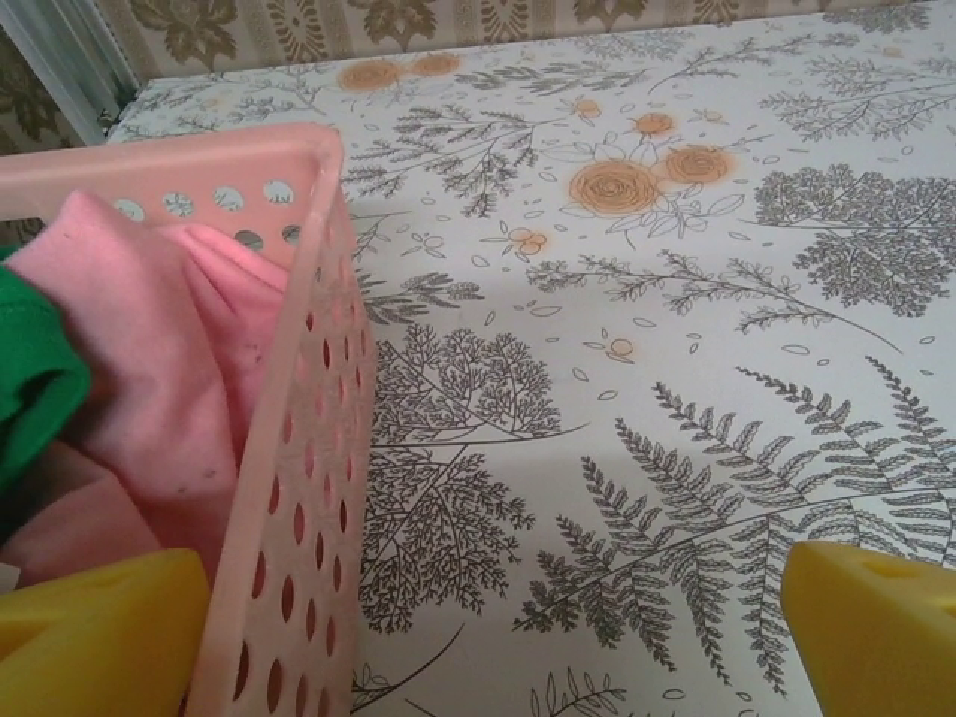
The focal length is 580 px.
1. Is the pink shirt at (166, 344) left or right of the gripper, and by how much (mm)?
80 mm left
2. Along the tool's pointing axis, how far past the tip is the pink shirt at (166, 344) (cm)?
~5.9 cm
